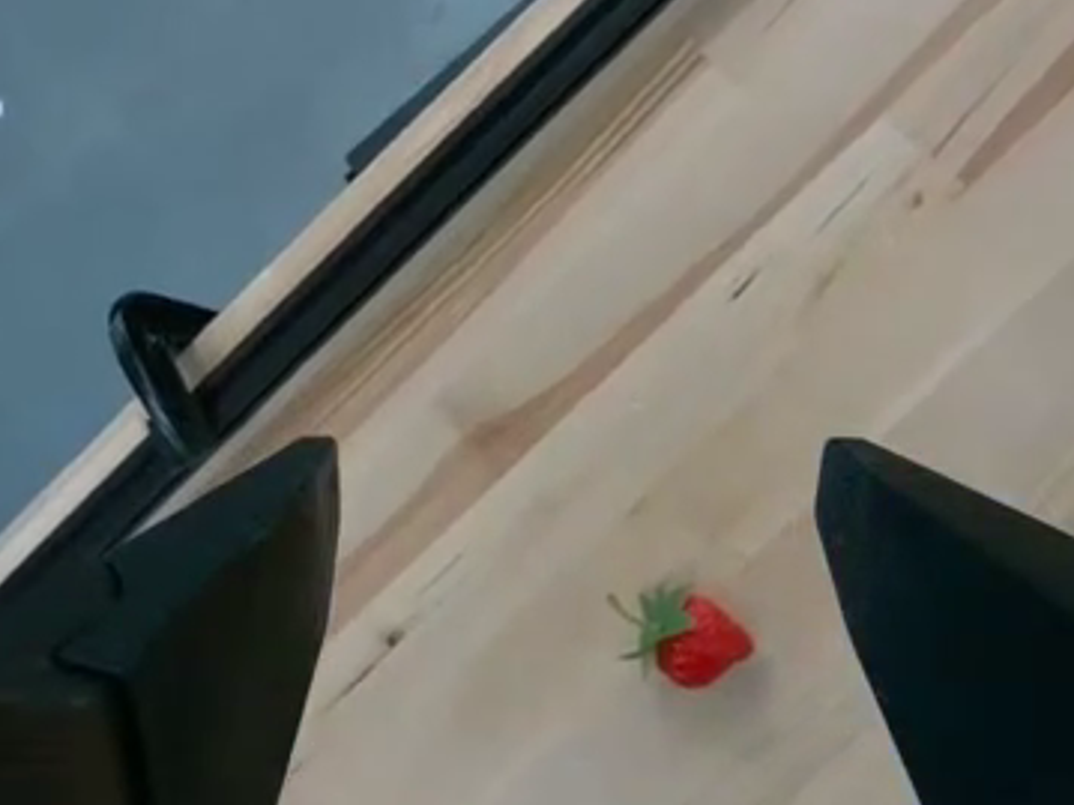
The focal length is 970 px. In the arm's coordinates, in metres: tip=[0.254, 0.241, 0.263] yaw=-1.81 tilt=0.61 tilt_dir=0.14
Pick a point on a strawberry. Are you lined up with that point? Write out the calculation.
Strawberry: pixel (698, 641)
Spot straight below the gripper: (721, 517)
Gap right in the picture: about -0.008 m
Gap up in the picture: about -0.043 m
Picture right, in the arm's axes = (cos(yaw), sin(yaw)) = (cos(-1.81), sin(-1.81)) = (-0.237, -0.972)
Picture up, in the arm's axes = (-sin(yaw), cos(yaw)) = (0.972, -0.237)
Move = gap right * picture right + gap up * picture up = -0.008 * (-0.237, -0.972) + (-0.043) * (0.972, -0.237) = (-0.040, 0.018) m
Target = tip + move = (0.254, 0.241) + (-0.040, 0.018) = (0.214, 0.259) m
Length of the move = sqrt((-0.040)^2 + 0.018^2) = 0.044 m
Lined up (within 0.02 m)? 0.044 >= 0.02, so no
